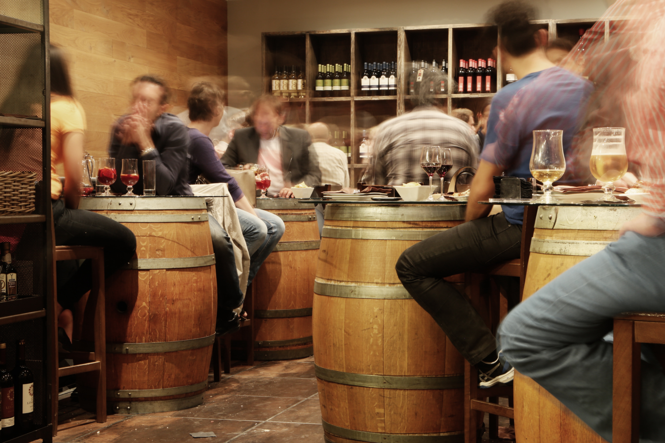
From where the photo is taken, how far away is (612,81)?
117 cm

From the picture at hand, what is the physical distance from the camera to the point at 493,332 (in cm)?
234

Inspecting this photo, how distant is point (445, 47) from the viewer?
22.1 ft

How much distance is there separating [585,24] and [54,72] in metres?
5.07

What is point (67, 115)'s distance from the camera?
266 centimetres

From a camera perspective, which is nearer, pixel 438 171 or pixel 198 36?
pixel 438 171

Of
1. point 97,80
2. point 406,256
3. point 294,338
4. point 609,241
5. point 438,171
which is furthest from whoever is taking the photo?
point 97,80

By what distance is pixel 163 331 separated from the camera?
2781mm

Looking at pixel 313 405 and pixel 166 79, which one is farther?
pixel 166 79

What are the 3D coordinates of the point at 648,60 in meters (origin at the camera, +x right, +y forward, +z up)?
(0.51, 1.07, 0.26)

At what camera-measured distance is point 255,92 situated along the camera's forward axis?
23.9 ft

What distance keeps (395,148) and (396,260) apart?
1.63m

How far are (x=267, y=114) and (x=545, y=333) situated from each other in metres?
4.00

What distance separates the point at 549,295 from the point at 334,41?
20.0 feet

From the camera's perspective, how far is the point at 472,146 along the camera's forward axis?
12.2 feet

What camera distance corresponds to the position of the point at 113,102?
5.29 meters

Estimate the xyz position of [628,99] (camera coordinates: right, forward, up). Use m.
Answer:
(0.49, 1.11, 0.20)

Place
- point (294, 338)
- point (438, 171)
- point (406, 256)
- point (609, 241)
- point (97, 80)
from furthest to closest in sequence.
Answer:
point (97, 80) → point (294, 338) → point (438, 171) → point (406, 256) → point (609, 241)

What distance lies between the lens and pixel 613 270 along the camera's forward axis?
116cm

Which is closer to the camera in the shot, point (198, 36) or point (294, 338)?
point (294, 338)

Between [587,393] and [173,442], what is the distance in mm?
1634

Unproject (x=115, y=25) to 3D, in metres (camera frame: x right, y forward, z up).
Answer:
(-1.72, 5.29, 1.55)

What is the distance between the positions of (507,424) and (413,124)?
67.0 inches
